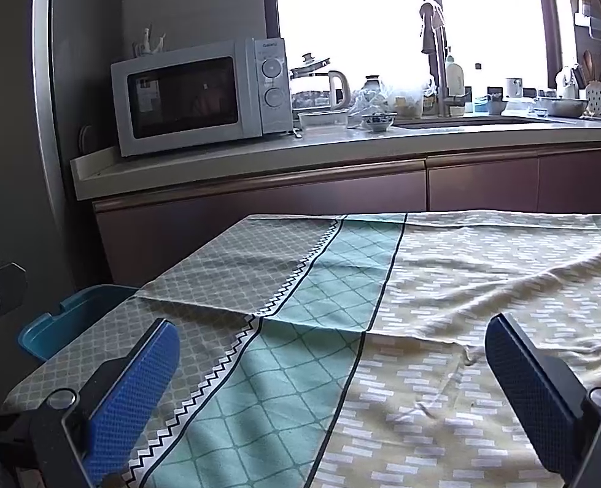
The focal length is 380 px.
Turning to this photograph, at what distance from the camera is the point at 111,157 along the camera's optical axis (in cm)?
85.7

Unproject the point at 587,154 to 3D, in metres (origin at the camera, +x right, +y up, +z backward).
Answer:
(0.820, 0.246, -0.832)

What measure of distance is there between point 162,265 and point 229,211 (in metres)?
0.189

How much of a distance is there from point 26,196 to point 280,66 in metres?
0.649

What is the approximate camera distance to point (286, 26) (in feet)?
4.093

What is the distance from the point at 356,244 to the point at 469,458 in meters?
0.307

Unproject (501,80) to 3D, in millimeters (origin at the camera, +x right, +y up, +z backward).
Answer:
(808, 660, -1267)

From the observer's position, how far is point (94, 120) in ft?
2.680

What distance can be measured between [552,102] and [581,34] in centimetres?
53.5

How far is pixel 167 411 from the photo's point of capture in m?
0.218

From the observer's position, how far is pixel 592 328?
225 mm

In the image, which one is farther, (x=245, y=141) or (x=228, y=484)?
(x=245, y=141)

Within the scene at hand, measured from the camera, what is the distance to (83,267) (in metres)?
0.698

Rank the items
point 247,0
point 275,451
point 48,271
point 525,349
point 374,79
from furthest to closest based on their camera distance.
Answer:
point 374,79 → point 247,0 → point 48,271 → point 275,451 → point 525,349

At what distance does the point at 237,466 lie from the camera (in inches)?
6.95

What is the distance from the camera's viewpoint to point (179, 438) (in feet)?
0.646

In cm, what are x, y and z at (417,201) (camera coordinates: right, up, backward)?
(25.4, 9.2, -79.4)

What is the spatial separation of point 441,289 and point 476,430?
0.548ft

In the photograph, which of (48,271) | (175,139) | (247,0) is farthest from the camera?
(247,0)

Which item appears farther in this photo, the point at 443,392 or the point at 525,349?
the point at 443,392

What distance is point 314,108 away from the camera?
1140 mm

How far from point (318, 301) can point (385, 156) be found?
50.4 centimetres
